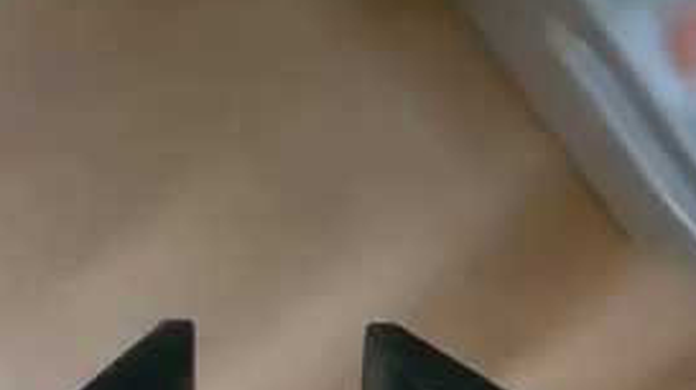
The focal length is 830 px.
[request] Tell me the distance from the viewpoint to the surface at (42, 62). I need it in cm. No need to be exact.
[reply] 22 cm
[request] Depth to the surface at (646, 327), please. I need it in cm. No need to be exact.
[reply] 26 cm
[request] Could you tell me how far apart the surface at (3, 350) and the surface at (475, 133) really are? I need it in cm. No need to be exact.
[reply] 15 cm
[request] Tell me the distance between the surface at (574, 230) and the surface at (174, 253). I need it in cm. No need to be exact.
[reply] 11 cm
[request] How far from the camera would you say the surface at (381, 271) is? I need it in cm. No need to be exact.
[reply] 24 cm
